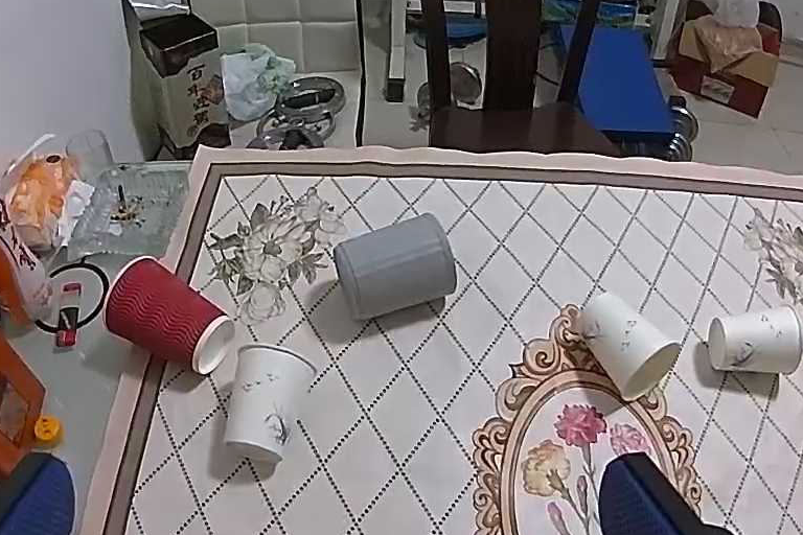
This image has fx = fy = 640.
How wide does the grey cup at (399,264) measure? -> 78 millimetres
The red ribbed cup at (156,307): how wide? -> 72 millimetres
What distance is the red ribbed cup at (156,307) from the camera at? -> 590 millimetres
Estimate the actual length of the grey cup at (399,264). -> 111 millimetres
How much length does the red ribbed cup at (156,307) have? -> 131 millimetres
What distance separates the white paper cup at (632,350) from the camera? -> 533 millimetres
